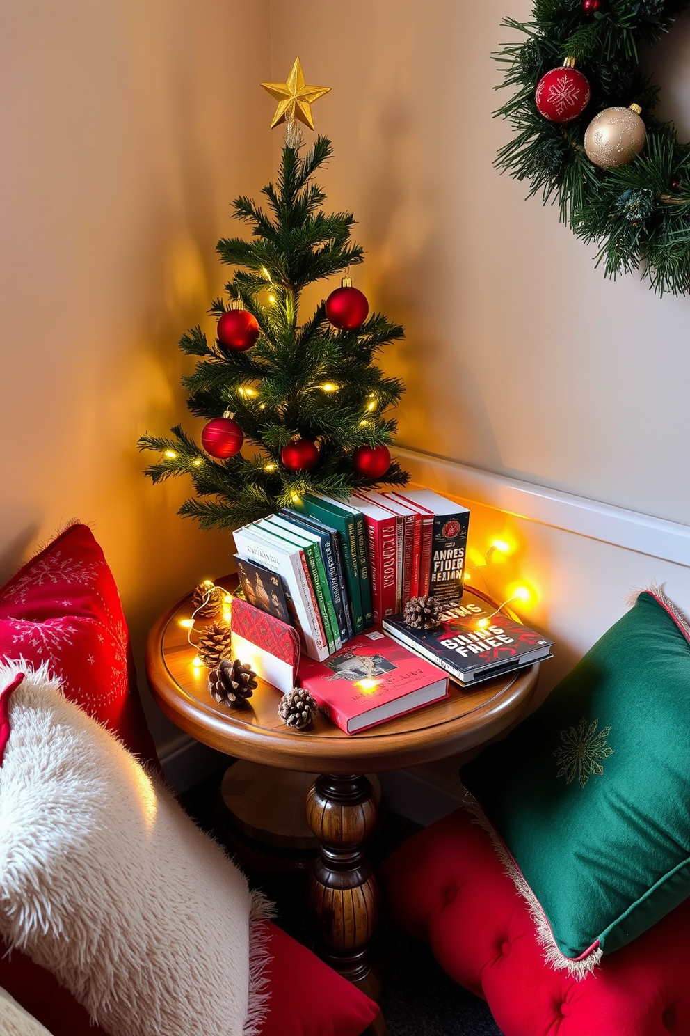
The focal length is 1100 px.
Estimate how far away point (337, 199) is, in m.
1.800
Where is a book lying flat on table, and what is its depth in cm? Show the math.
Location: (474, 641)
Endpoints: (383, 626), (550, 649)
Size in the image = sqrt((550 - 383)^2 + (649 - 626)^2) = 169 px
Actual size ≈ 23.7 cm
Depth = focal length * actual size / size in the image = 1100 * 23.7 / 169 = 154.3 cm
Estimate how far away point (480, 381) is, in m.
1.714
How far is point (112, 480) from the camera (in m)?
1.723
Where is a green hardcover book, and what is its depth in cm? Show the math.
Location: (348, 547)
Endpoints: (318, 496), (363, 629)
Size in the image = sqrt((363 - 318)^2 + (629 - 496)^2) = 140 px
Actual size ≈ 19.9 cm
Depth = focal length * actual size / size in the image = 1100 * 19.9 / 140 = 156.4 cm
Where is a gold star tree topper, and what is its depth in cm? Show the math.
Location: (295, 97)
Endpoints: (288, 121), (299, 59)
Size in the image = sqrt((299 - 288)^2 + (121 - 59)^2) = 63 px
Actual size ≈ 9.1 cm
Depth = focal length * actual size / size in the image = 1100 * 9.1 / 63 = 158.9 cm
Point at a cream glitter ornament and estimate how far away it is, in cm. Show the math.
Location: (615, 137)
Endpoints: (592, 161), (640, 108)
Size in the image = sqrt((640 - 592)^2 + (161 - 108)^2) = 72 px
Actual size ≈ 9.0 cm
Depth = focal length * actual size / size in the image = 1100 * 9.0 / 72 = 137.5 cm
